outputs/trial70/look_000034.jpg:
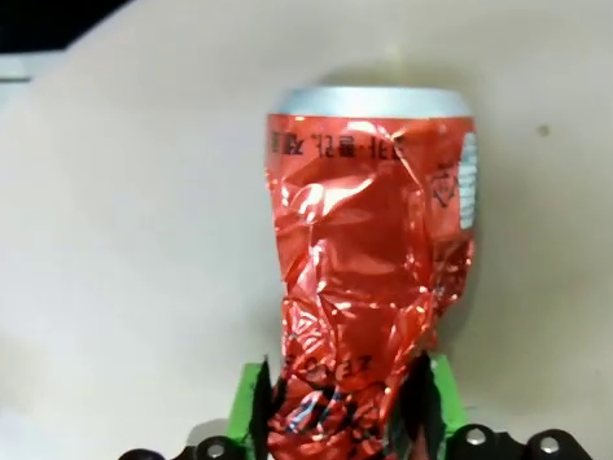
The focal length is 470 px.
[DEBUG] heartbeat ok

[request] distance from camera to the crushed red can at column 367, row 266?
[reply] Around 0.111 m
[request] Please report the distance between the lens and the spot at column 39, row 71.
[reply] Around 0.172 m
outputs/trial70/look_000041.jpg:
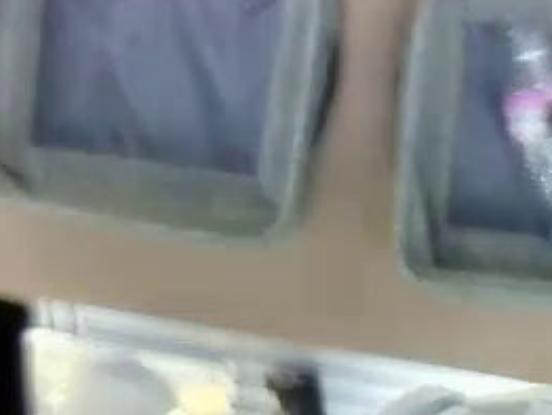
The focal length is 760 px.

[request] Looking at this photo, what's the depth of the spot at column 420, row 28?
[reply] Around 0.478 m
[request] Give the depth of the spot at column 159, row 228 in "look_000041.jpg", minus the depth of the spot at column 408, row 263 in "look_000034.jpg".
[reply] 0.452 m
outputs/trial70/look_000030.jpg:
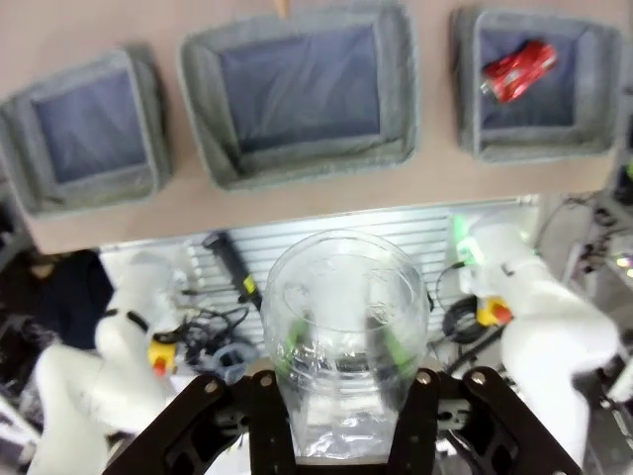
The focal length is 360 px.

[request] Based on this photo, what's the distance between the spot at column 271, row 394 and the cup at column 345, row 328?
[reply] Around 0.030 m
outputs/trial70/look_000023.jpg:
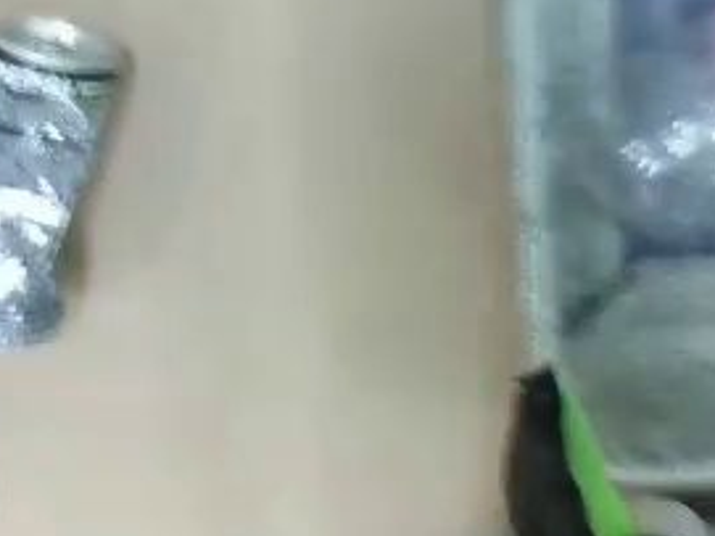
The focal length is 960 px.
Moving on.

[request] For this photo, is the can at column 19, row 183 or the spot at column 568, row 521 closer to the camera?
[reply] The spot at column 568, row 521
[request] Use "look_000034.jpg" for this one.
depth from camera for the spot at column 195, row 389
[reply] Around 0.189 m
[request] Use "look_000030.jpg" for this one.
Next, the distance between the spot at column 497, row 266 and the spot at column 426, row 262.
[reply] Around 0.190 m
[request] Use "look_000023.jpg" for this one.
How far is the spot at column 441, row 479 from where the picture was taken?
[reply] Around 0.369 m
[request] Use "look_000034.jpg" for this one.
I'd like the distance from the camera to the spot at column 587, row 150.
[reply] Around 0.126 m
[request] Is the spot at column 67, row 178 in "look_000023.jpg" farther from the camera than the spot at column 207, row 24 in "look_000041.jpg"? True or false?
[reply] False
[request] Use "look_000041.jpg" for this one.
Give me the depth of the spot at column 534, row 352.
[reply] Around 0.595 m
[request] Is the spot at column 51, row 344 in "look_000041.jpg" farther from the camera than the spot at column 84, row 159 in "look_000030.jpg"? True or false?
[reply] True
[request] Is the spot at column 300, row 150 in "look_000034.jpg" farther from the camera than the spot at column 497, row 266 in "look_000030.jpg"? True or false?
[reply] False
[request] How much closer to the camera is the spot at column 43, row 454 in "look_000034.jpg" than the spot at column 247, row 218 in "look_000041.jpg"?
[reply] 0.367 m
